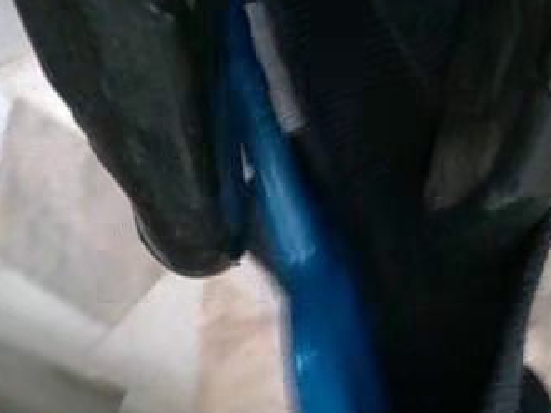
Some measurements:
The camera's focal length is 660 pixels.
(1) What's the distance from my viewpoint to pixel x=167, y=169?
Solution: The range from the camera to pixel x=167, y=169 is 2.8 inches.
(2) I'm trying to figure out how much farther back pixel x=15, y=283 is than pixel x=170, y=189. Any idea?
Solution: With pixel x=170, y=189 set to zero depth, pixel x=15, y=283 sits at 39.4 inches.
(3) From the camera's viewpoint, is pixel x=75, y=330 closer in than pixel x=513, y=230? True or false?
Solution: False.
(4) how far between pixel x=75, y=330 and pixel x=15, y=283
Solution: The direct distance between pixel x=75, y=330 and pixel x=15, y=283 works out to 4.8 inches.
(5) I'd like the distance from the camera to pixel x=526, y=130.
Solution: From the viewpoint of this photo, pixel x=526, y=130 is 2.6 inches away.
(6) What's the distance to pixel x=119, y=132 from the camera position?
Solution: Looking through the camera, pixel x=119, y=132 is about 2.7 inches away.
